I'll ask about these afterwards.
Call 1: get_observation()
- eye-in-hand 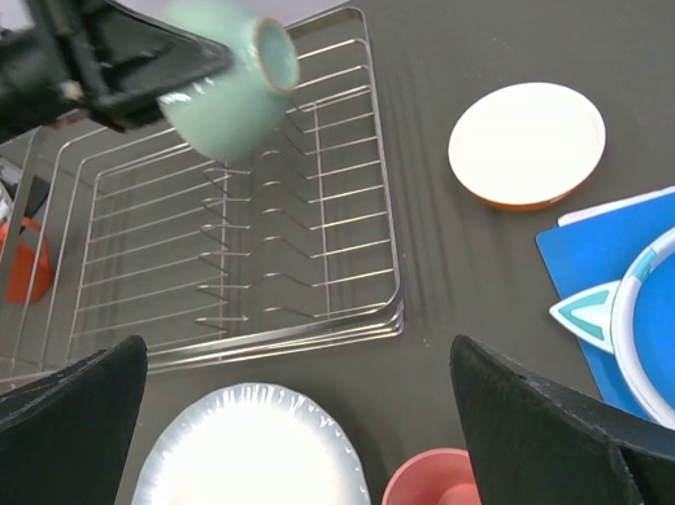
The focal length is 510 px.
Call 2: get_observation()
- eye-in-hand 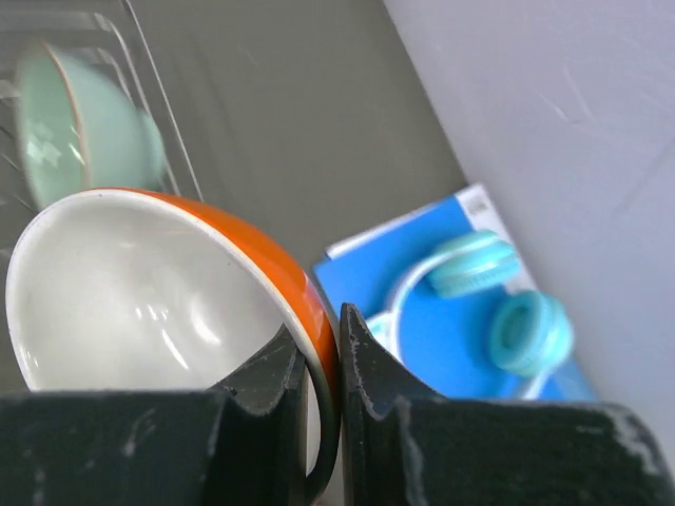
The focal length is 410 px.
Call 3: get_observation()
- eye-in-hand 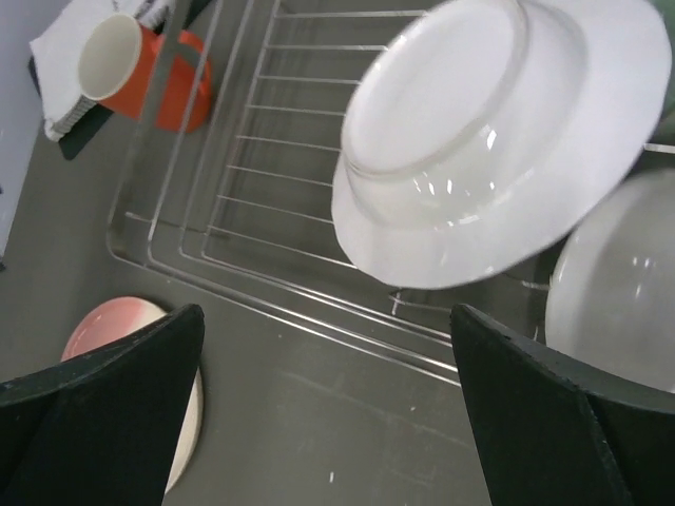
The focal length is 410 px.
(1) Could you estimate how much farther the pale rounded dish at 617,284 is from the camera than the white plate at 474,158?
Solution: Around 0.040 m deeper.
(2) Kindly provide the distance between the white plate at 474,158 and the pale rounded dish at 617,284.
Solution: It's about 0.119 m.
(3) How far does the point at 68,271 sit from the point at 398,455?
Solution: My estimate is 0.443 m.
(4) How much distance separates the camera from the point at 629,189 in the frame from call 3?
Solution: Estimated at 0.227 m.
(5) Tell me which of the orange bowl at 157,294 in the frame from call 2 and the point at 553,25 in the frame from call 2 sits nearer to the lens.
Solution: The closer one is the orange bowl at 157,294 in the frame from call 2.
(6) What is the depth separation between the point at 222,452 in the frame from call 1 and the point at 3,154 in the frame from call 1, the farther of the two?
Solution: The gap is 0.360 m.
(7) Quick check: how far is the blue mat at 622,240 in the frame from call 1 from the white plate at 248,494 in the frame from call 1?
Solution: approx 0.366 m
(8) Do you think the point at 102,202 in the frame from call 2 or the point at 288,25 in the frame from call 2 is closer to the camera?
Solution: The point at 102,202 in the frame from call 2, by the look of it.
